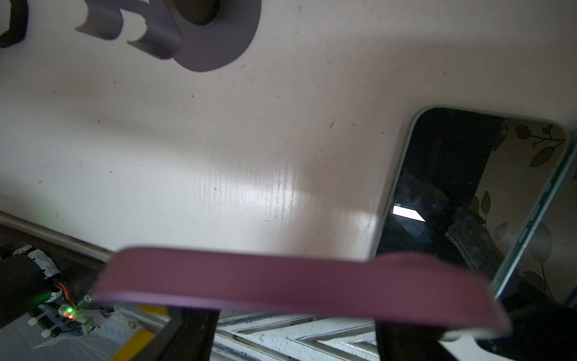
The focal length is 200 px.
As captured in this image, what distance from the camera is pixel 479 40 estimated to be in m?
0.10

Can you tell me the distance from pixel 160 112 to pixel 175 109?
0.050ft

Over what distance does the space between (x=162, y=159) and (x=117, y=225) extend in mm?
103

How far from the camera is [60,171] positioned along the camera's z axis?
0.702 ft

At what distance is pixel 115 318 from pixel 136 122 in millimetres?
227

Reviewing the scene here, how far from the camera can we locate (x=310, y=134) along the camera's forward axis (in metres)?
0.14

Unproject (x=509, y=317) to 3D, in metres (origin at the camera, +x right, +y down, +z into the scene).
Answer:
(0.138, 0.087, 0.131)

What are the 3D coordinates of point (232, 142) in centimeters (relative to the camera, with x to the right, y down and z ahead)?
(-4.8, -2.3, 15.5)

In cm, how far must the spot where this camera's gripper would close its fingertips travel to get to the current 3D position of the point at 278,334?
13.6

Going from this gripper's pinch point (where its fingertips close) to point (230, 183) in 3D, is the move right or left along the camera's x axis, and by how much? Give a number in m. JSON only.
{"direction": "left", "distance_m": 0.052}

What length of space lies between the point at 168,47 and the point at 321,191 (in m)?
0.12

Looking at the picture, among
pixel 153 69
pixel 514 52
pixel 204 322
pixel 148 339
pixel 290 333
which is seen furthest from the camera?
pixel 148 339

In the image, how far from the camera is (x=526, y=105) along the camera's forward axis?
0.11 meters

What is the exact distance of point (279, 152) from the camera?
0.484 ft

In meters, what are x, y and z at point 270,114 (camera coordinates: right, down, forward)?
(-0.017, -0.040, 0.142)

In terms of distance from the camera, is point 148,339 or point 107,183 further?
point 148,339

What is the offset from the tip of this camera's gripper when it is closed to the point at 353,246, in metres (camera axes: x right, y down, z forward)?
(0.045, 0.000, 0.058)

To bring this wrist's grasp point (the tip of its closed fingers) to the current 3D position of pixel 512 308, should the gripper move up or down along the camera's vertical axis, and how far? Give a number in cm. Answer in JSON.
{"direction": "down", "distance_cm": 2.9}

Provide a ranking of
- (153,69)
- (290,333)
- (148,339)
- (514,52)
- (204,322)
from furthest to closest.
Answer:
(148,339), (290,333), (153,69), (514,52), (204,322)

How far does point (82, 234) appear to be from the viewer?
23.4cm

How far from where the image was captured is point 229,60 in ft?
0.46

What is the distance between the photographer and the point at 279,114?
0.14 meters

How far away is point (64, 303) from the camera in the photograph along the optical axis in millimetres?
244

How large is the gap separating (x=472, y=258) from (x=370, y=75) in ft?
0.41

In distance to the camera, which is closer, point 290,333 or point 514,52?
point 514,52

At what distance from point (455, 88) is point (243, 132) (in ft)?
0.44
